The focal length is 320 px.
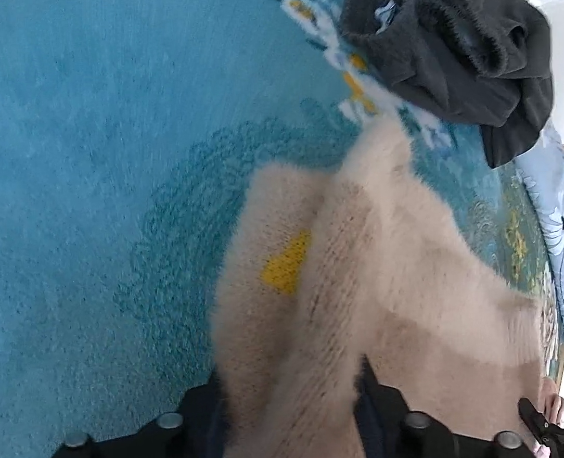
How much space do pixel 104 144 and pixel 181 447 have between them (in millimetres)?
121

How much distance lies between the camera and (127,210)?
124mm

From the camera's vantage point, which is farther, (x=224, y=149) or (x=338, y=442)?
(x=224, y=149)

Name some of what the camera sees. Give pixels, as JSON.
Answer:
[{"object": "beige sweater", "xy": [374, 285]}]

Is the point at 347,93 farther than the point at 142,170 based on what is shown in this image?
Yes

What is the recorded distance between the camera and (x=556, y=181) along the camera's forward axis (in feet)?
1.613

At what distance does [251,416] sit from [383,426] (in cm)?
5.7

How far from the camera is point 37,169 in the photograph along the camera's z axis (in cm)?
10.3

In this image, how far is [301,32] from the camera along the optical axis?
8.07 inches

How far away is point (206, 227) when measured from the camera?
0.466ft

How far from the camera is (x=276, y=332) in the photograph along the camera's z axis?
124 millimetres

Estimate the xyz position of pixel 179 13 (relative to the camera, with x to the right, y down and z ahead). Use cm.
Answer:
(-6.0, -13.2, 15.3)

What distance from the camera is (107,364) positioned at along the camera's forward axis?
106mm

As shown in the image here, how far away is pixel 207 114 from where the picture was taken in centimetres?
15.3

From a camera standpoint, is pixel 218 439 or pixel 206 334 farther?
pixel 206 334

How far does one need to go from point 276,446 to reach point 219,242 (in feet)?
0.297

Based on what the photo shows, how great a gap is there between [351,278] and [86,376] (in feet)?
0.376

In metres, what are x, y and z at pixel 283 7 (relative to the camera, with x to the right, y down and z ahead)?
(0.000, -0.172, 0.202)
